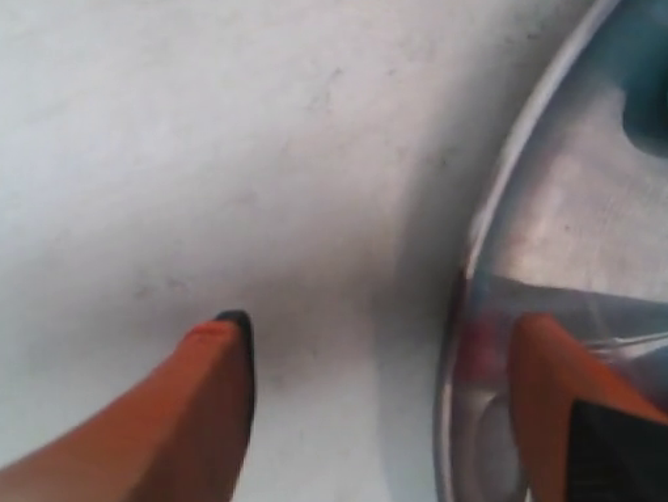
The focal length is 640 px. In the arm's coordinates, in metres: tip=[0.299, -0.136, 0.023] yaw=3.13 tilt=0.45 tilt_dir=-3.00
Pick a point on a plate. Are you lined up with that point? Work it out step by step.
Plate: at (605, 228)
Going straight down, the gripper lands at: (336, 300)
Gap right in the picture ≈ 0.072 m
Gap up in the picture ≈ 0.007 m
Picture right, in the arm's axes = (cos(yaw), sin(yaw)) = (cos(3.13), sin(3.13)) = (-1.000, 0.012)
Picture up, in the arm's axes = (-sin(yaw), cos(yaw)) = (-0.012, -1.000)
Move = gap right × picture right + gap up × picture up = 0.072 × (-1.000, 0.012) + 0.007 × (-0.012, -1.000) = (-0.072, -0.006) m
Target = tip + move = (0.299, -0.136) + (-0.072, -0.006) = (0.227, -0.142) m
Distance to move = √((-0.072)² + (-0.006)²) = 0.072 m
Lined up (within 0.02 m)? 0.072 ≥ 0.02, so no
